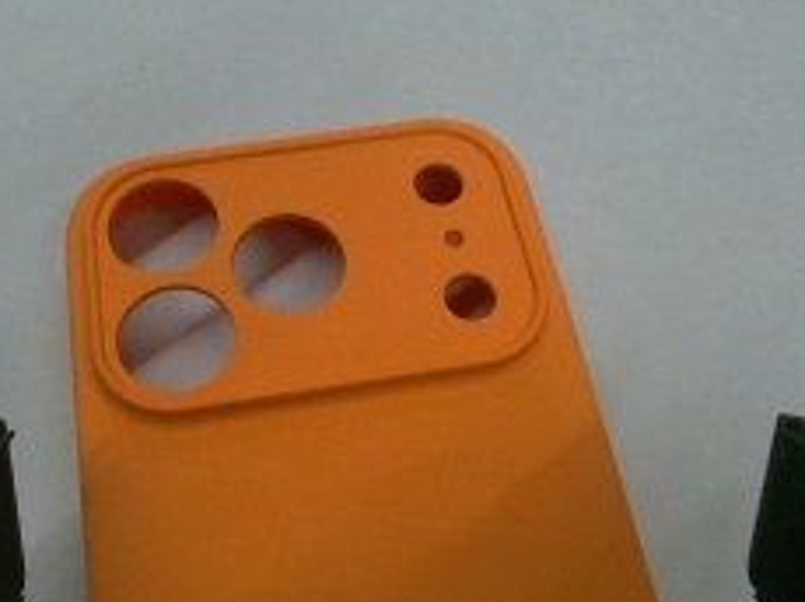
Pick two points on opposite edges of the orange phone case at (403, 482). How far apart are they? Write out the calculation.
Actual span ≈ 7.5 cm
Edge pixels: (81, 509), (615, 466)
Span in the image = √((615 − 81)² + (509 − 466)²) = 536 px
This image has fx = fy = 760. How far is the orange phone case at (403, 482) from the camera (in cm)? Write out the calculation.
Distance = focal length × actual span / span in the image = 760 × 7.5 / 536 = 10.6 cm
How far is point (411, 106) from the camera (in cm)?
14.1
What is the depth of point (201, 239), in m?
0.126
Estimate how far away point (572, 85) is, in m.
0.143
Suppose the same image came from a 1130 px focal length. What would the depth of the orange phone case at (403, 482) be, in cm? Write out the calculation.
Distance = focal length × actual span / span in the image = 1130 × 7.5 / 536 = 15.8 cm
